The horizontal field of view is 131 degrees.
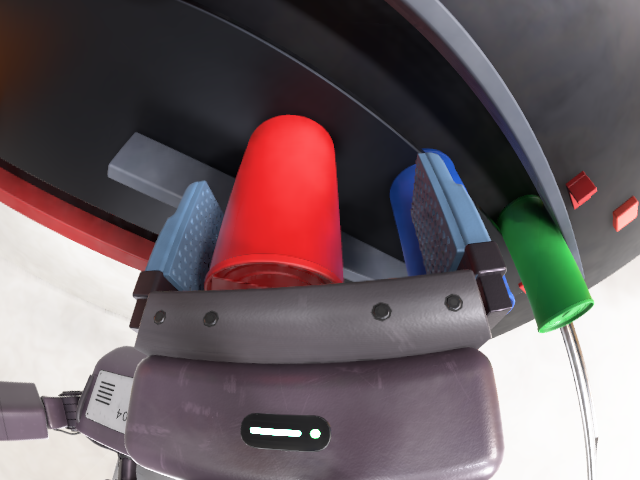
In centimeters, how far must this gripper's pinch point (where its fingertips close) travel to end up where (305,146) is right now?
2.6

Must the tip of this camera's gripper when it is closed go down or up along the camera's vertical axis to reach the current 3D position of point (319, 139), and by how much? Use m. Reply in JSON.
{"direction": "up", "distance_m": 0.034}

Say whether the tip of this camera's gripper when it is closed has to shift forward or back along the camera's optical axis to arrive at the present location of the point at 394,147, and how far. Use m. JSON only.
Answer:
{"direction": "forward", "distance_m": 0.039}

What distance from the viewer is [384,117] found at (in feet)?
0.53

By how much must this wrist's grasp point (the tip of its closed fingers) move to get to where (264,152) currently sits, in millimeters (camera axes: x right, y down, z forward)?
(-23, -21, -1)

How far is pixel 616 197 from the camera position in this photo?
0.668 feet

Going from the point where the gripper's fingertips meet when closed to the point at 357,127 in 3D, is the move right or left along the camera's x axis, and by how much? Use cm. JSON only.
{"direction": "right", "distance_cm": 2.6}

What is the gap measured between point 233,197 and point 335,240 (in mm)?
49

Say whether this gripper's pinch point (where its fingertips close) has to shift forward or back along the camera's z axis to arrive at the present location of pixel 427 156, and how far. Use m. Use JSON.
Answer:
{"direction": "back", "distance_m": 0.024}

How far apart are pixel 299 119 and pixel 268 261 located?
0.322ft

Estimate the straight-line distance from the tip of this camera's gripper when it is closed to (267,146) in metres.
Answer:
0.03

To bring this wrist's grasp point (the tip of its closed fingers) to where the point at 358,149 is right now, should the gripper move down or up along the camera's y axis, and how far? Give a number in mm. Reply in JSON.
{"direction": "up", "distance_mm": 37}

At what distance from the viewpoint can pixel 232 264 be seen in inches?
3.48

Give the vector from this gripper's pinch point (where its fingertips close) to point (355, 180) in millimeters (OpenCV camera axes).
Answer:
(28, -21, 61)

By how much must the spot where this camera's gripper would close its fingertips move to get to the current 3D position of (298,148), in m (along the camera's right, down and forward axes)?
(-0.007, -0.023, 0.000)

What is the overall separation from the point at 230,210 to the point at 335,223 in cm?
4.5

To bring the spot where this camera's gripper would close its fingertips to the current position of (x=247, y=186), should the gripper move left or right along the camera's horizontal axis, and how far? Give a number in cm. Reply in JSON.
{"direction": "left", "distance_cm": 2.8}

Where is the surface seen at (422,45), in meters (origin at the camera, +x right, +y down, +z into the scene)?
(0.059, -0.113, 0.127)

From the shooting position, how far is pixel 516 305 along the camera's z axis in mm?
423

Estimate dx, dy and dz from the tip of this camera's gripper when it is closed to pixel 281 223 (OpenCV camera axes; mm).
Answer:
(-10, 15, -31)
